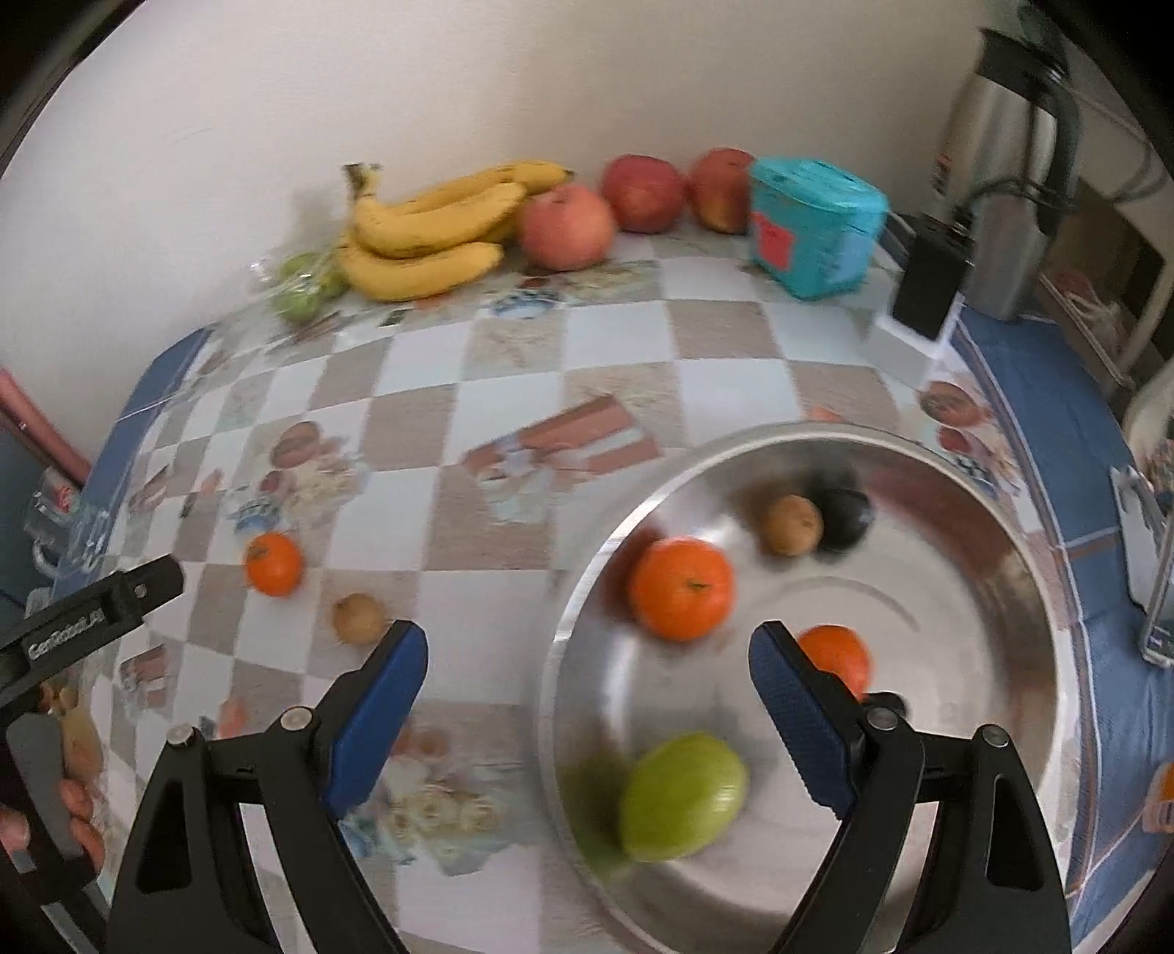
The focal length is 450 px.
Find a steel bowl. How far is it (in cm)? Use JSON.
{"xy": [943, 591], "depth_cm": 15.9}
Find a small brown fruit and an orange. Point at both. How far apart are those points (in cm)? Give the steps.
Small brown fruit: pixel (792, 528), depth ≈ 17.0 cm
Orange: pixel (682, 581), depth ≈ 15.5 cm
Gap in the image plane ≈ 5.4 cm
Depth gap = 17.0 − 15.5 = 1.5 cm
Distance = √(gap in the image plane² + depth gap²) = √(5.4² + 1.5²) = 5.6 cm
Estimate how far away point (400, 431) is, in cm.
25.8
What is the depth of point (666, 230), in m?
0.331
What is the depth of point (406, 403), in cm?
26.8
